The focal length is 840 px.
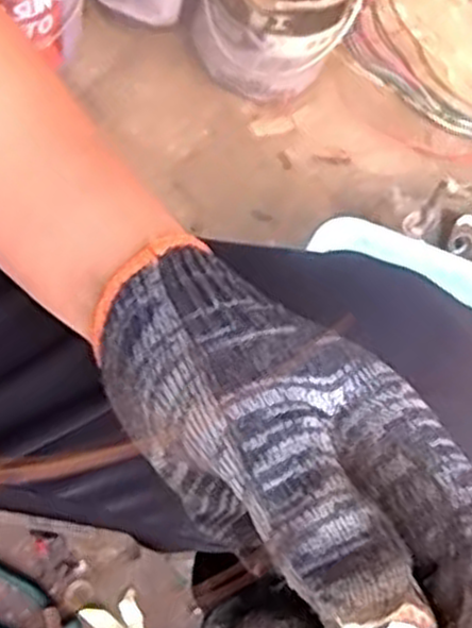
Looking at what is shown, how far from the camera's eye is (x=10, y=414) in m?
0.383

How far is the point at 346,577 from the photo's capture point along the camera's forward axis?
0.192 metres

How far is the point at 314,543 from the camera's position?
200 millimetres

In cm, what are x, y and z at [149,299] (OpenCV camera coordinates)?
(-2.7, -0.4, 25.4)

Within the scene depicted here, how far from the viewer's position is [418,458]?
0.731 feet

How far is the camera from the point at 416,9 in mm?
1113

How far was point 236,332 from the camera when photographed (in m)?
0.236

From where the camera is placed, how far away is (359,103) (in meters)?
1.036

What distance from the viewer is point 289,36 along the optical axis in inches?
36.39

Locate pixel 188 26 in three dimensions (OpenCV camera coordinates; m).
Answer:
(-0.058, -0.322, 0.969)

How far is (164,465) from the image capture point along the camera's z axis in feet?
0.880

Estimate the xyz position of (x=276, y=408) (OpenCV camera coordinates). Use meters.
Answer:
(0.010, 0.025, 0.220)
